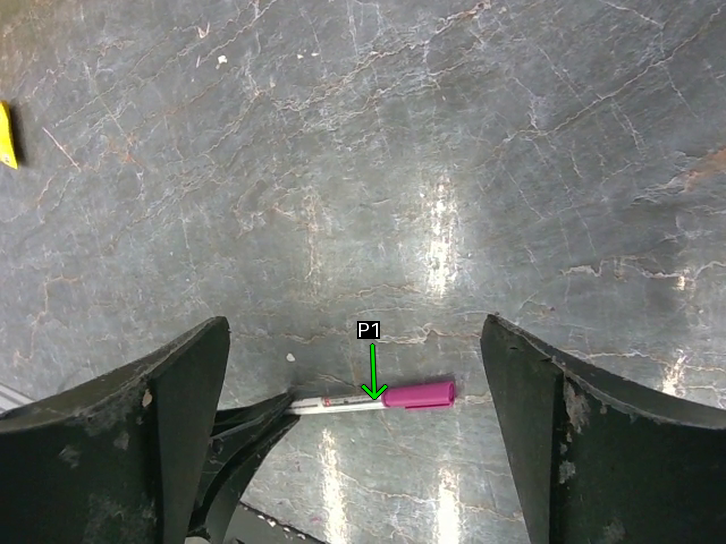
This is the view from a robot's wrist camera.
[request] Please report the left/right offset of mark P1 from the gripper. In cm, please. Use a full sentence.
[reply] Relative to the jaws, the side-to-side position of mark P1 is 1cm right.
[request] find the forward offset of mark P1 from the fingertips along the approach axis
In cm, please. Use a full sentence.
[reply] The remaining forward travel before the fingers are even with mark P1 is 3cm.
